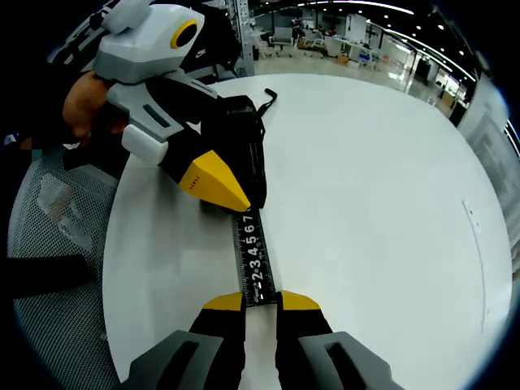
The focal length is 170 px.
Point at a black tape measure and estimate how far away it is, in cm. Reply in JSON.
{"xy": [255, 274], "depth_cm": 11.3}
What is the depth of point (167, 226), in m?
0.15
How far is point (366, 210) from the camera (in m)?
0.15
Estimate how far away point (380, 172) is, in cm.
16.6
